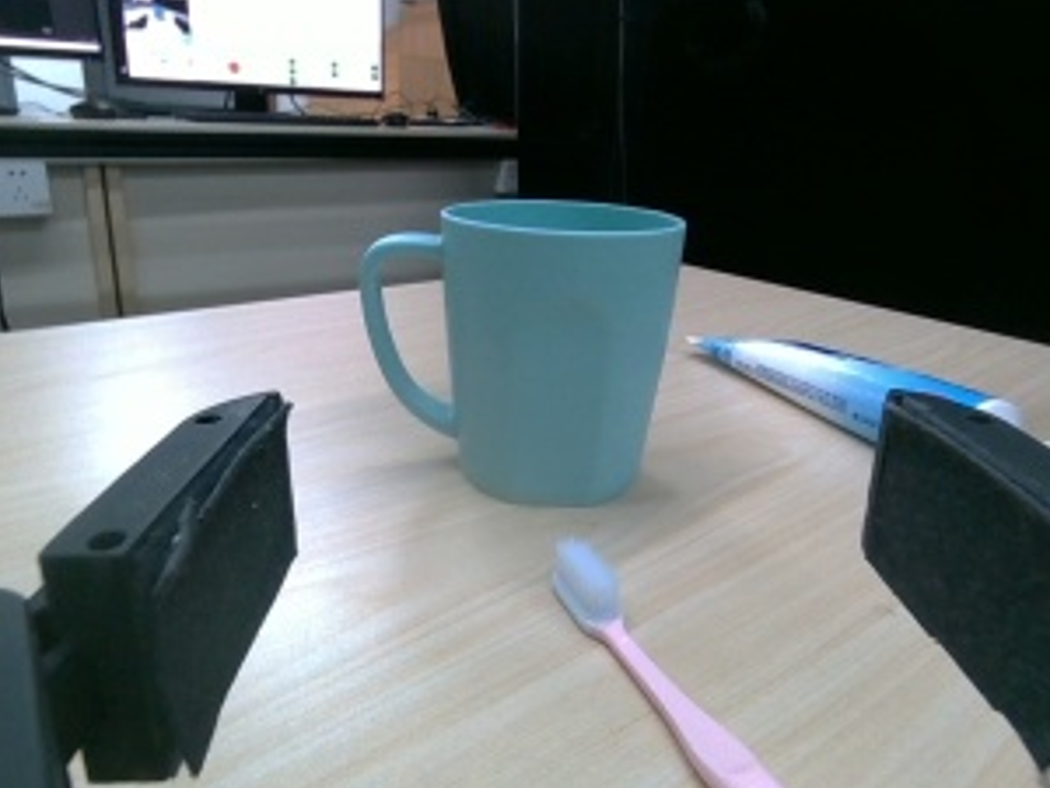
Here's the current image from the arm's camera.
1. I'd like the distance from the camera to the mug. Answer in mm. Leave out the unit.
238
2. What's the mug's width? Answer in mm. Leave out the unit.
107
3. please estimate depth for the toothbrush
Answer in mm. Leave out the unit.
214
